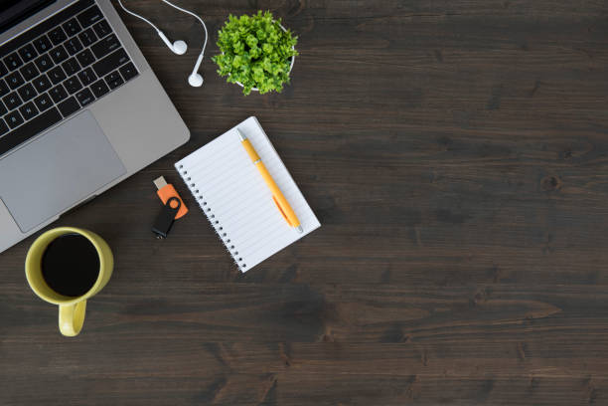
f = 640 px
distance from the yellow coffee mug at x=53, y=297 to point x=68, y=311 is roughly 1.1 inches
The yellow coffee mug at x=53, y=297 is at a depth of 27.0 inches.
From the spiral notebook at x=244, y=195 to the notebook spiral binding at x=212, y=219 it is 1.8 inches.
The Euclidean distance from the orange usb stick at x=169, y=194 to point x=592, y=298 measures 20.4 inches.
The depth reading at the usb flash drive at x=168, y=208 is 29.0 inches.
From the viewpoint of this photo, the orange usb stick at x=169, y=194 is 29.1 inches away.
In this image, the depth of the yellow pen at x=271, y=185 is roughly 28.8 inches.
